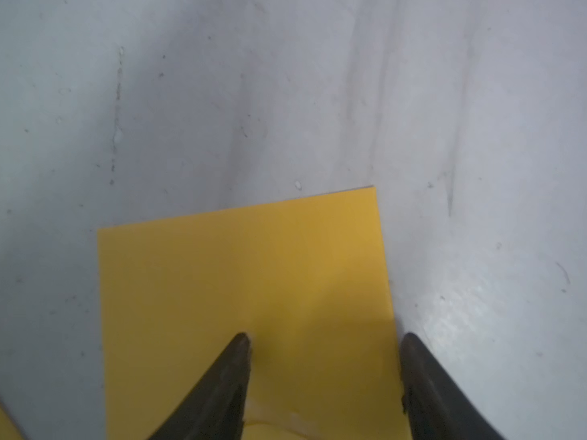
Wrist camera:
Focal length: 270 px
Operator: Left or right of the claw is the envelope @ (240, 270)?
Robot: left
